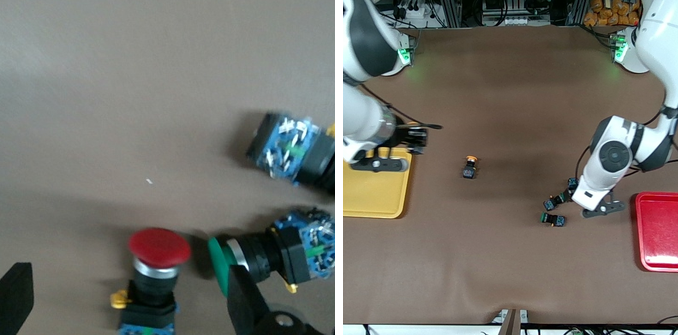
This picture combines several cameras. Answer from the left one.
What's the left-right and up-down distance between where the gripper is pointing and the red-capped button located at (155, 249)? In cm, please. right: 1.2, up: 0.4
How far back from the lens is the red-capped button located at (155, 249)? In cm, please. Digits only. 20.0
